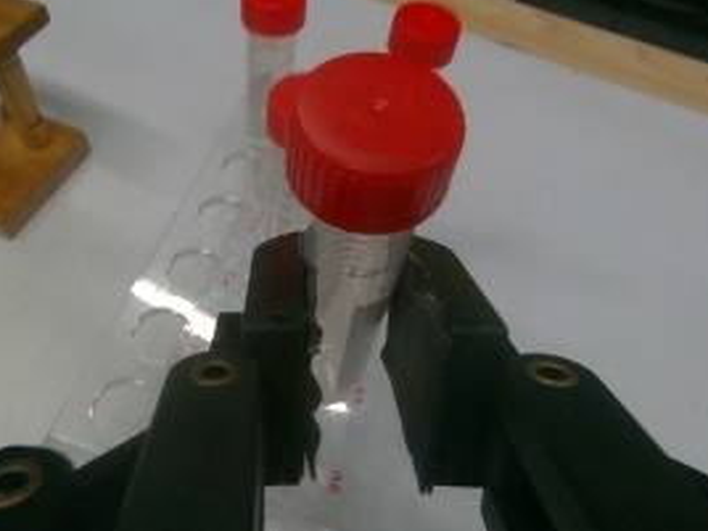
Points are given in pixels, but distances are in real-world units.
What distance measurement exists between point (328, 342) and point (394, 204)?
4.4cm

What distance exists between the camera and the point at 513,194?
31.6 centimetres

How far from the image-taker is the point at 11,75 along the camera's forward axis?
236mm

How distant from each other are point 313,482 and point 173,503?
0.102 meters

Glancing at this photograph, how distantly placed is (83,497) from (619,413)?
0.058 m

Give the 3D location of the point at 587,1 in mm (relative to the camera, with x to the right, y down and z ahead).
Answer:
(649, -741, 1661)

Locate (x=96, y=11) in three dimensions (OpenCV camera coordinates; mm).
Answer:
(-175, -173, 369)

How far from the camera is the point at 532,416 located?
0.065 metres

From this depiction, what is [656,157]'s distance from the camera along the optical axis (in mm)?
346

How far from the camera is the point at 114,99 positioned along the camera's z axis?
0.321 meters

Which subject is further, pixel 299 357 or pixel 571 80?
pixel 571 80

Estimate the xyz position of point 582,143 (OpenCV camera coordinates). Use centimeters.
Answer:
(13.1, -7.1, 34.6)

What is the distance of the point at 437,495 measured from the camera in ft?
0.717

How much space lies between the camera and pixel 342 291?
81mm

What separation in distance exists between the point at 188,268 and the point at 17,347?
10.4 cm

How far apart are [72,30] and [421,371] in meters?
0.375

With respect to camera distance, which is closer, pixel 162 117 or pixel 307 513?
pixel 307 513

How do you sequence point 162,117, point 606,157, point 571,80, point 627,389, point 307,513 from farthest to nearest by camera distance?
point 571,80, point 606,157, point 162,117, point 627,389, point 307,513

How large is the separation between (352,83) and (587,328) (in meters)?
0.244

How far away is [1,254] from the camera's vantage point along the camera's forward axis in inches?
9.87

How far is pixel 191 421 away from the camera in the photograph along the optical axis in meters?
0.060

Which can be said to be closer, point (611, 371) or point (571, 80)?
point (611, 371)

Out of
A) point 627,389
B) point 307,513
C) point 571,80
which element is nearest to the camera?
point 307,513
